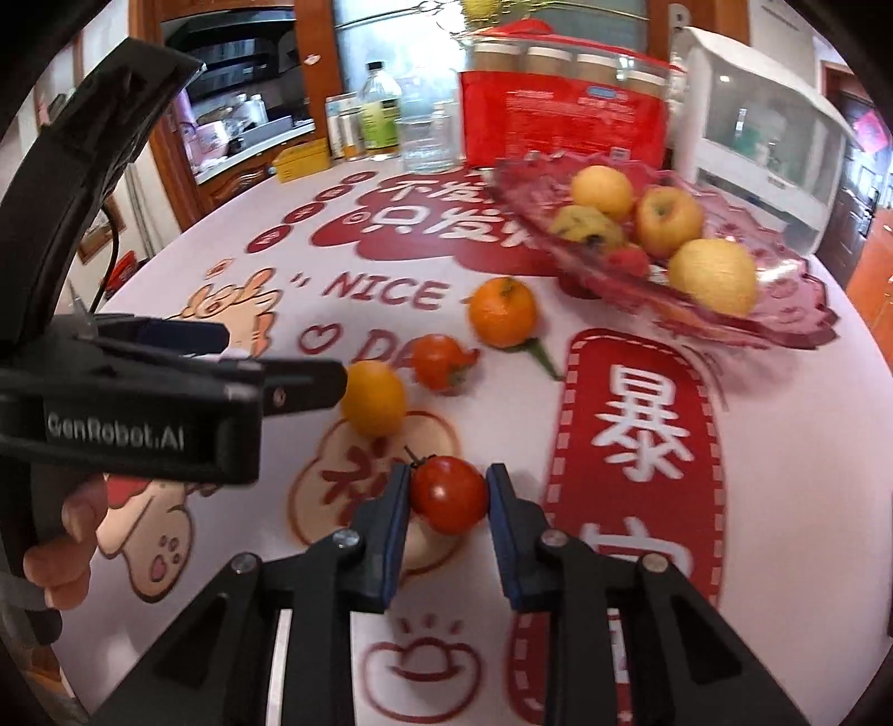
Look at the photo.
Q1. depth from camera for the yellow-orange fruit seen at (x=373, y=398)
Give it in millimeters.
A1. ~142 millimeters

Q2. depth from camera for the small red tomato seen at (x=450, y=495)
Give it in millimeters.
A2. ~100 millimeters

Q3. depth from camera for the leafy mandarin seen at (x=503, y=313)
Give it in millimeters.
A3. ~167 millimeters

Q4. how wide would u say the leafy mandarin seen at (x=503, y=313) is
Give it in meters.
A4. ~0.037 meters

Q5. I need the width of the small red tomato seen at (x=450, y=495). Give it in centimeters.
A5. ~2.5 centimeters

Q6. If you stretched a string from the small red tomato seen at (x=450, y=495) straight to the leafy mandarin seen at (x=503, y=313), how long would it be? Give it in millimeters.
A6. ~99 millimeters

